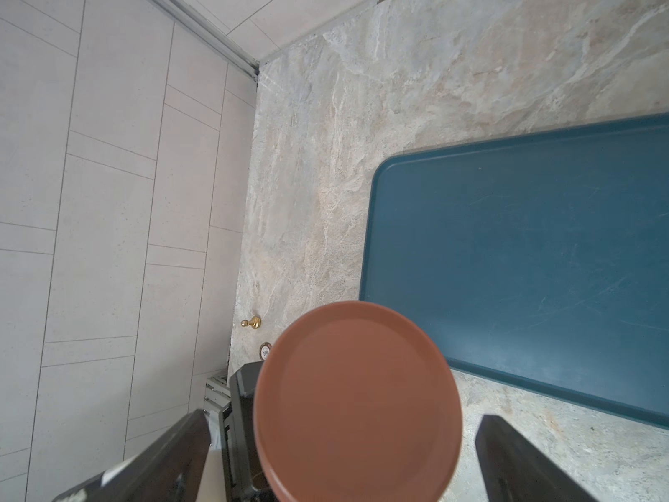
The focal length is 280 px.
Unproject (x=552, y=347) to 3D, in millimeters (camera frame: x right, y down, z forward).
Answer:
(239, 99, 296)

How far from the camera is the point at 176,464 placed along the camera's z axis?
0.242ft

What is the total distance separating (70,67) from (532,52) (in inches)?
27.31

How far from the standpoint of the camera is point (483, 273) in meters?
0.35

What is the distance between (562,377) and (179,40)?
846mm

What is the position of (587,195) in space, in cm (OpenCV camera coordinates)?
(27.0, -5.4, 29.6)

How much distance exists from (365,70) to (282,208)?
282 millimetres

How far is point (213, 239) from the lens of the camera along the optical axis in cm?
68.6

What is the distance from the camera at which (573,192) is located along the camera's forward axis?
0.30m

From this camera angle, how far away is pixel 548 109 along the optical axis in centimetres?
33.0

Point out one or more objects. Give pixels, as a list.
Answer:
- lid [356,404]

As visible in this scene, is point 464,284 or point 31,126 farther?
point 31,126

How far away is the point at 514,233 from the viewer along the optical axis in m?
0.33

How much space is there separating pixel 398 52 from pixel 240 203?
1.556ft

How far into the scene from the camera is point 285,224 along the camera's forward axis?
58.6 cm

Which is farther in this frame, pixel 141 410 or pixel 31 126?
pixel 141 410

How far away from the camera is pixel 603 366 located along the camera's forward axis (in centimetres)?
27.1

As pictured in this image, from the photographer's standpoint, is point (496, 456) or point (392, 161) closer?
point (496, 456)
